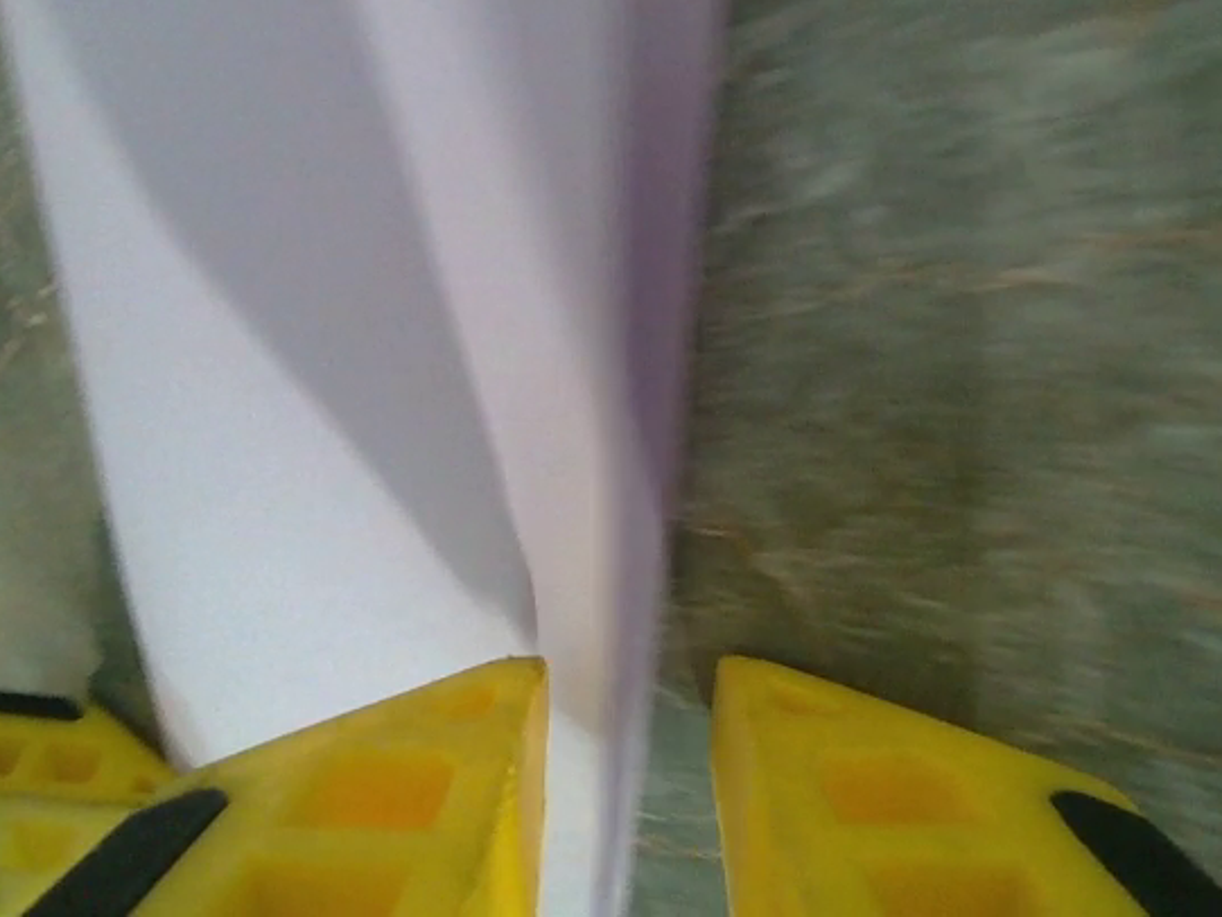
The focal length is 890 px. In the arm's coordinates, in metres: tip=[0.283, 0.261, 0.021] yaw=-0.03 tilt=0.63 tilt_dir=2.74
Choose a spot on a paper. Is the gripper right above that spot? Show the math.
Paper: pixel (367, 136)
Going straight down, the gripper lands at: (664, 676)
Error right in the picture ≈ -0.039 m
Error up in the picture ≈ 0.058 m
Picture right, in the arm's axes = (cos(yaw), sin(yaw)) = (cos(-0.03), sin(-0.03)) = (1.000, -0.030)
Picture up, in the arm's axes = (-sin(yaw), cos(yaw)) = (0.030, 1.000)
Move = error right × picture right + error up × picture up = -0.039 × (1.000, -0.030) + 0.058 × (0.030, 1.000) = (-0.037, 0.059) m
Target = tip + move = (0.283, 0.261) + (-0.037, 0.059) = (0.246, 0.320) m
Distance to move = √((-0.037)² + 0.059²) = 0.070 m
Lined up (within 0.02 m)? 0.070 ≥ 0.02, so no
